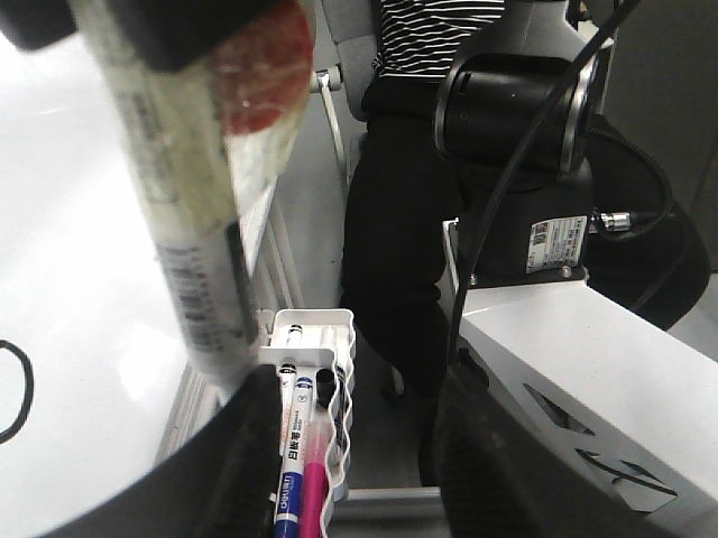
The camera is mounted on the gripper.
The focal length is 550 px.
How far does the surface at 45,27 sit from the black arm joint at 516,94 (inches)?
11.2
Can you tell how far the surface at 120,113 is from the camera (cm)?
7.6
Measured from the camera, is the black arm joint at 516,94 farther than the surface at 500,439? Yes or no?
yes
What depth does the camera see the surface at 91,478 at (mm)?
205
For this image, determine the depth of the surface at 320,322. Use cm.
58.7
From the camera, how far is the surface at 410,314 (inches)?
34.6
